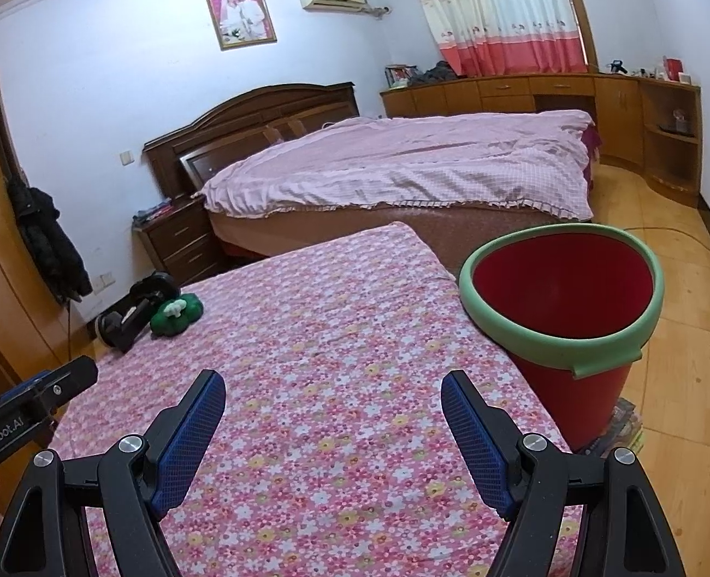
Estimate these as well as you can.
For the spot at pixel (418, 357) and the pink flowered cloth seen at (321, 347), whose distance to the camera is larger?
That would be the pink flowered cloth seen at (321, 347).
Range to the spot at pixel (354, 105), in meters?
Estimated at 2.974 m.
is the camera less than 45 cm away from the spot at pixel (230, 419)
yes
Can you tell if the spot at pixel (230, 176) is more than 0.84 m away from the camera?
yes
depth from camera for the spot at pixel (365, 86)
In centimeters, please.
It's roughly 311.8 cm from the lens.
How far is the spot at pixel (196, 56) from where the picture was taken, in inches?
72.2 in, roughly.
